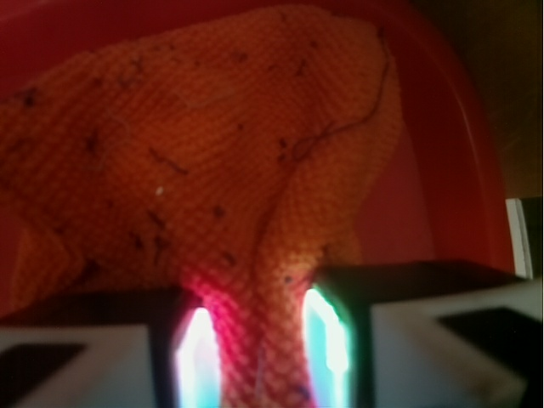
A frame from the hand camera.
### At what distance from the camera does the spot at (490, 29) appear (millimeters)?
approximately 71 millimeters

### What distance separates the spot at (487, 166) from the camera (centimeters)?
approximately 8 centimeters

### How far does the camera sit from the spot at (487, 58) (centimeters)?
approximately 8 centimeters

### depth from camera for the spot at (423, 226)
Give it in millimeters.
approximately 96 millimeters

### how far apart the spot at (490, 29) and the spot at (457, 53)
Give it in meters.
approximately 0.01 meters

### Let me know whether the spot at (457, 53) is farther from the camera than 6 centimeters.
yes

